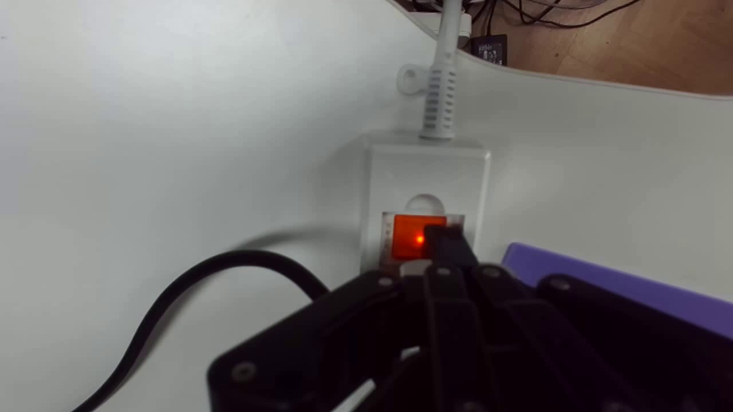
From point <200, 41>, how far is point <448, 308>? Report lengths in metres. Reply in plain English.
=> The Euclidean distance from point <200, 41> to point <448, 308> measures 0.156 m.
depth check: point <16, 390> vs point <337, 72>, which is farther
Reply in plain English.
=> Comparing point <337, 72> and point <16, 390>, the more distant object is point <16, 390>.
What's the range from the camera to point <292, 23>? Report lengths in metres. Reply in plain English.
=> From where the picture was taken, point <292, 23> is about 0.181 m away.
